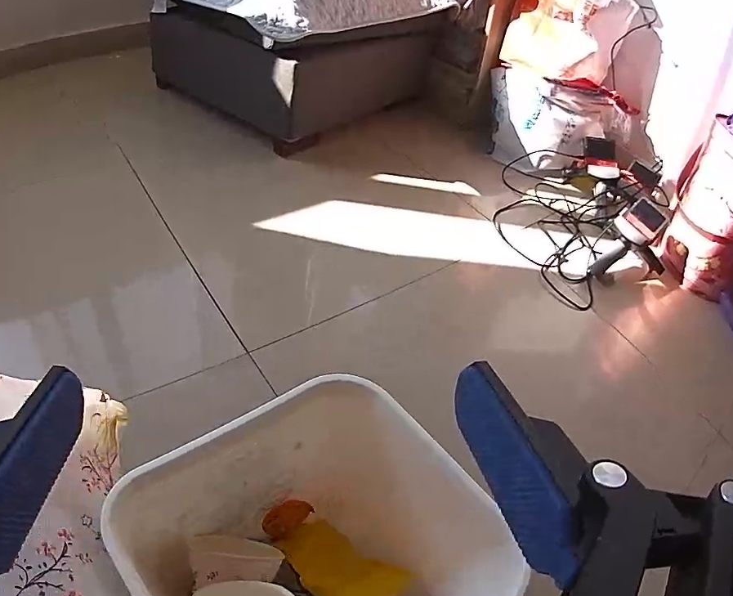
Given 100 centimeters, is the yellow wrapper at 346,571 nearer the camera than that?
yes
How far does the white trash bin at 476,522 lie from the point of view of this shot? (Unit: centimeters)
Roughly 32.5 centimeters.
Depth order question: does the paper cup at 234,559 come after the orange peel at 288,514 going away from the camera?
no
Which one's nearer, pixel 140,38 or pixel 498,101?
Pixel 498,101, it seems.
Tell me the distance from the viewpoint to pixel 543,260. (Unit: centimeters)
Roughly 95.1 centimeters from the viewpoint.
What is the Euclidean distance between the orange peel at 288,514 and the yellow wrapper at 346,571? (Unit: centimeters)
Around 8.7 centimeters, point to point.
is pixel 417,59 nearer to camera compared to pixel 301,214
no
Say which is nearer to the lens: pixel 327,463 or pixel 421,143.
That's pixel 327,463.
